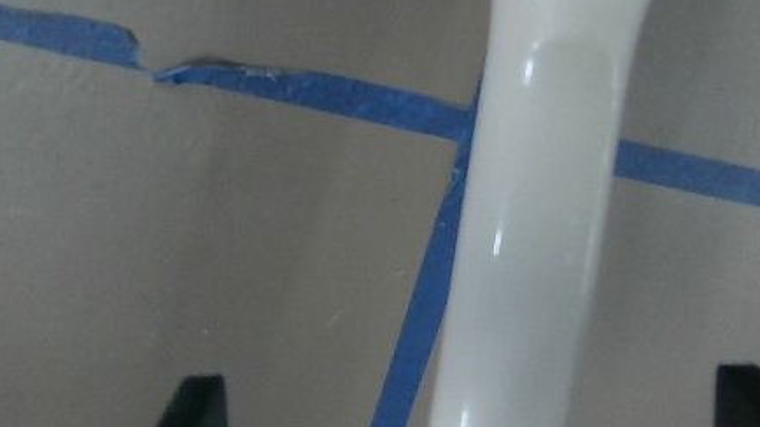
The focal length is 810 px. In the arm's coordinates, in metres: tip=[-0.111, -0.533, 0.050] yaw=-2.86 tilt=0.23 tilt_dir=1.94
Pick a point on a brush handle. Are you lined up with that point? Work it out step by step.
Brush handle: at (577, 27)
Spot straight below the gripper: (465, 389)
Error right in the image ~ 0.021 m
Error up in the image ~ 0.072 m
Image right, in the arm's axes = (cos(yaw), sin(yaw)) = (cos(-2.86), sin(-2.86)) = (-0.961, -0.278)
Image up, in the arm's axes = (-sin(yaw), cos(yaw)) = (0.278, -0.961)
Move = error right * image right + error up * image up = 0.021 * (-0.961, -0.278) + 0.072 * (0.278, -0.961) = (0.000, -0.075) m
New position = tip + move = (-0.111, -0.533) + (0.000, -0.075) = (-0.111, -0.608) m
Length of the move = sqrt(0.000**2 + (-0.075)**2) = 0.075 m
Lined up (within 0.02 m)? 0.075 >= 0.02, so no
